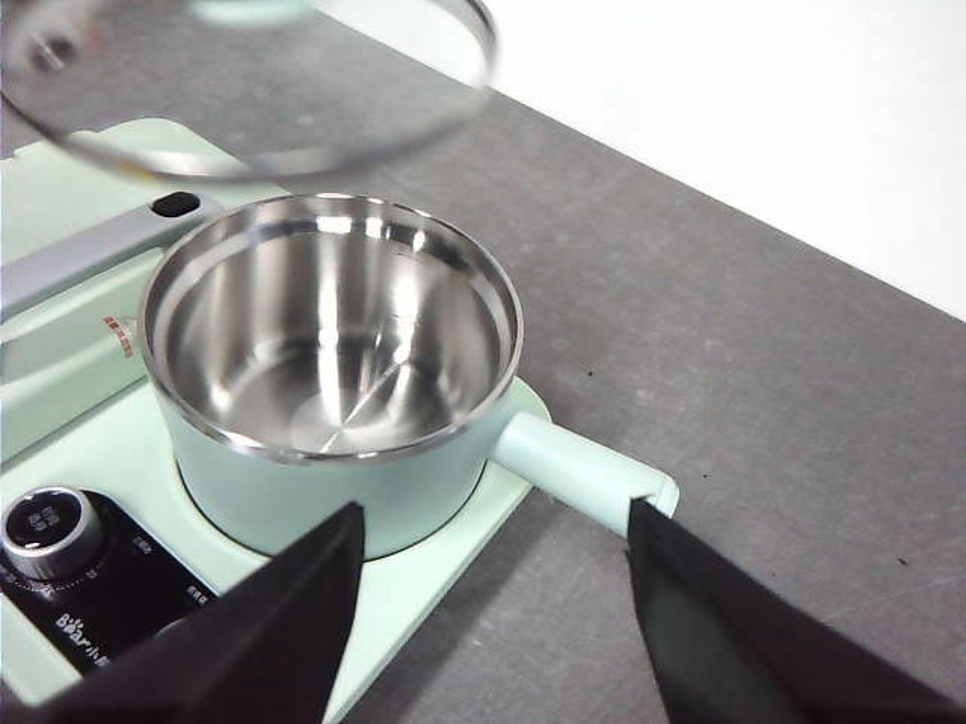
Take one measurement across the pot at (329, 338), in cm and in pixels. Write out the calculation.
True size ≈ 16.2 cm
Edges: (387, 203), (420, 539)
Size in pixels = √((420 − 387)² + (539 − 203)²) = 338 px
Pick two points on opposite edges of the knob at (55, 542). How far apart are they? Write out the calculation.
True size ≈ 3.8 cm
Edges: (30, 492), (71, 574)
Size in pixels = √((71 − 30)² + (574 − 492)²) = 92 px
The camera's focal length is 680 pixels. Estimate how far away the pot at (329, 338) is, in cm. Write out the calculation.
Depth = focal length × true size ÷ size in pixels = 680 × 16.2 ÷ 338 = 32.6 cm
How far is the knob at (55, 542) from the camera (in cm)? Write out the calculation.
Depth = focal length × true size ÷ size in pixels = 680 × 3.8 ÷ 92 = 28.1 cm
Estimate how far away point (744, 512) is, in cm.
42.9
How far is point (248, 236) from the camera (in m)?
0.318
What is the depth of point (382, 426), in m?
0.356
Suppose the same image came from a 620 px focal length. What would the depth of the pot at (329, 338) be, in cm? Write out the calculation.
Depth = focal length × true size ÷ size in pixels = 620 × 16.2 ÷ 338 = 29.7 cm
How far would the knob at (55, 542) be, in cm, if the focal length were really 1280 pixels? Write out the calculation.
Depth = focal length × true size ÷ size in pixels = 1280 × 3.8 ÷ 92 = 52.9 cm
